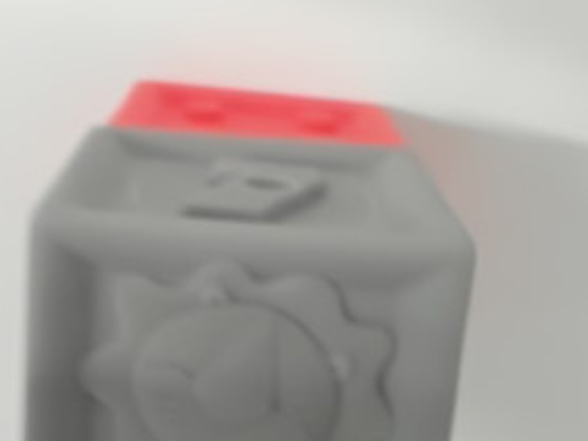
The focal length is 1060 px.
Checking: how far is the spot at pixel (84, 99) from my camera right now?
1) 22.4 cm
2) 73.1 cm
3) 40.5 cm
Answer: 1
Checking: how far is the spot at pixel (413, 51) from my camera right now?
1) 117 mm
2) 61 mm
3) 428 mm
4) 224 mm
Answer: 4
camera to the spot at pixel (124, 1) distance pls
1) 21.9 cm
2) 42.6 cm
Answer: 1
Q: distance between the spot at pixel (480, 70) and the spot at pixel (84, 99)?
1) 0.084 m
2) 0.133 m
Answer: 1
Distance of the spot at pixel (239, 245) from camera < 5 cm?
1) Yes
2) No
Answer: 2
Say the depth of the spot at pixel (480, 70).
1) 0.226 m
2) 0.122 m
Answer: 1
